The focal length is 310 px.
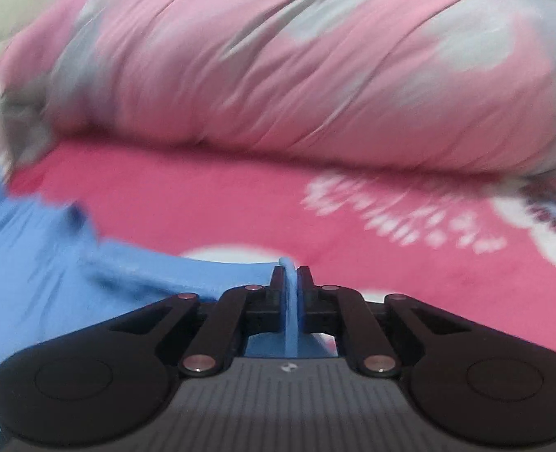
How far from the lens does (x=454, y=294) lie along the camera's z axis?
19.0 cm

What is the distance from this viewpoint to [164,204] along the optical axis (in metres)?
0.26

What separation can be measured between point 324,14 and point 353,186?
175mm

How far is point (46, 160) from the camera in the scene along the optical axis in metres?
0.33

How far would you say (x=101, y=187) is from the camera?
0.923 ft

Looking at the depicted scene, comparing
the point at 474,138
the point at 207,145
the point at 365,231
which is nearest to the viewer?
the point at 365,231

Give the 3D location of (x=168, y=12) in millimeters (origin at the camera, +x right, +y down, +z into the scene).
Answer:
(-129, -240, 272)

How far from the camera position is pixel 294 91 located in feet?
0.94

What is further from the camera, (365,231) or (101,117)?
(101,117)

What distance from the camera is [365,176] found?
0.974ft

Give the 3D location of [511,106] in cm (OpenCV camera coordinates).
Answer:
(24.7, -12.2, 23.6)

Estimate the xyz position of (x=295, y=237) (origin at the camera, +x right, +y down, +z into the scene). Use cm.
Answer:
(1.3, 0.9, 23.3)

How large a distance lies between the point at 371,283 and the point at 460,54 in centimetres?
23.4

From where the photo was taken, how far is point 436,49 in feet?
0.75

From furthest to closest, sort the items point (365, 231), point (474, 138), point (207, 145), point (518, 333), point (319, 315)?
point (207, 145) > point (474, 138) > point (365, 231) > point (518, 333) > point (319, 315)

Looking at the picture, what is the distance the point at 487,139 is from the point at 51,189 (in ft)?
1.63

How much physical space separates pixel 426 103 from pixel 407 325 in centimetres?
26.2

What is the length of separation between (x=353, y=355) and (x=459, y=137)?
0.31m

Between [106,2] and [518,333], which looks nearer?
[518,333]

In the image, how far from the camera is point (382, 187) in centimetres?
28.4

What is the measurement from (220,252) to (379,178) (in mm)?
175

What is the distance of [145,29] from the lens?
0.913ft

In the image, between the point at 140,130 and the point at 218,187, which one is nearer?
the point at 218,187
